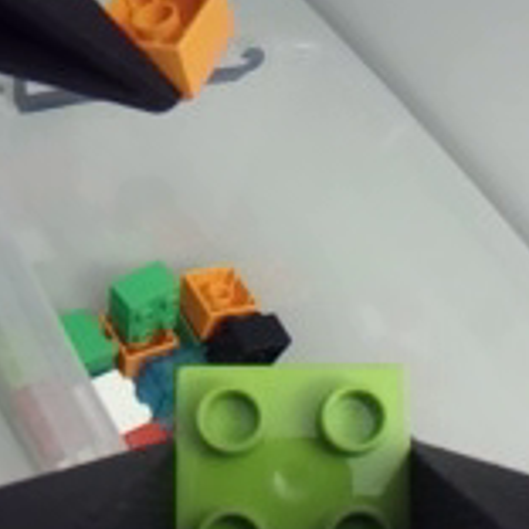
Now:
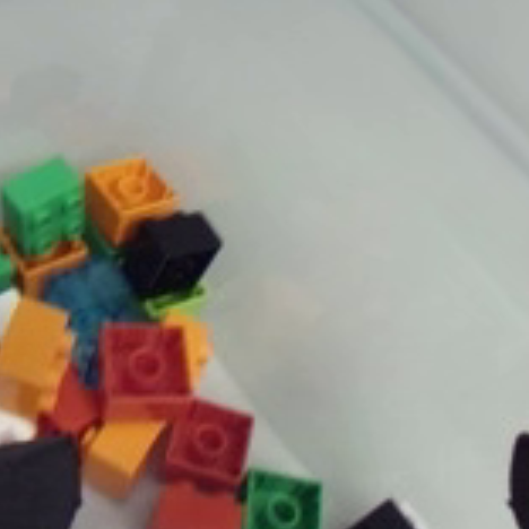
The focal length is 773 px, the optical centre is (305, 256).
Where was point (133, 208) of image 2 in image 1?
[220, 310]
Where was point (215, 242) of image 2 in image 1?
[285, 340]
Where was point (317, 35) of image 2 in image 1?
[382, 182]
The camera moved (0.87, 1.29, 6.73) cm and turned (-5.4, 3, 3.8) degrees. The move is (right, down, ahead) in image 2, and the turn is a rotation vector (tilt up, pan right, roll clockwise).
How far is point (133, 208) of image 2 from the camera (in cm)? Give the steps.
In image 1: (220, 310)
Lens distortion: small
With the camera's turn undone = (220, 310) rotated by (5.4, -3, -3.8) degrees = (180, 244)
Shift in x = 180 - 133 = 47 px
Pixels from centre = 180 - 305 = -125 px
Depth = (focal length · move right - pixels from centre · move ahead) / shift = (773 · 0.87 - (-125) · 6.73) / 47 = (672.51 - (-841.25)) / 47 = 1513.76 / 47 = 32.2 cm
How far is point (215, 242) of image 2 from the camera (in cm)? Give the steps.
In image 1: (285, 340)
Lens distortion: small
With the camera's turn undone = (285, 340) rotated by (5.4, -3, -3.8) degrees = (248, 269)
Shift in x = 248 - 215 = 33 px
Pixels from centre = 248 - 305 = -57 px
Depth = (focal length · move right - pixels from centre · move ahead) / shift = (773 · 0.87 - (-57) · 6.73) / 33 = (672.51 - (-383.61)) / 33 = 1056.12 / 33 = 32.0 cm
